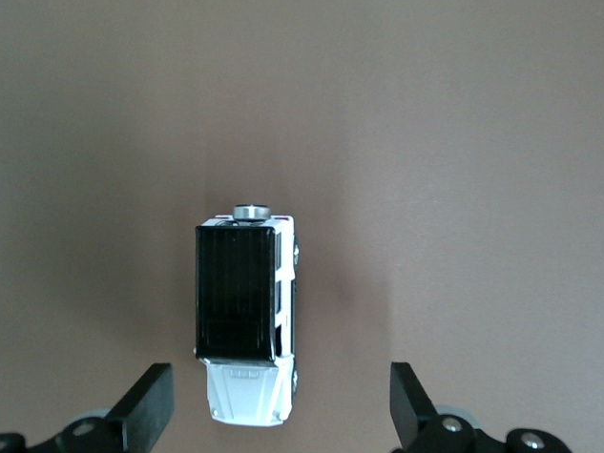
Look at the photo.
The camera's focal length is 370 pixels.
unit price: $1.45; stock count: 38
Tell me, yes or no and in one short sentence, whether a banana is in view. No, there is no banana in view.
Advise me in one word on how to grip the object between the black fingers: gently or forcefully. Gently
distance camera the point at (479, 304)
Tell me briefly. The camera is 8.7 inches from the point at (479, 304).
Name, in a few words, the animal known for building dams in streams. The beaver
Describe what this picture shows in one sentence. A white toy off-road vehicle with a black roof sits on a plain brownish-grey surface, with two black gripper fingers at the bottom edge.
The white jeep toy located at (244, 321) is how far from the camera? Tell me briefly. Maybe 7.5 inches.
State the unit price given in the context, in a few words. $1.45 per unit
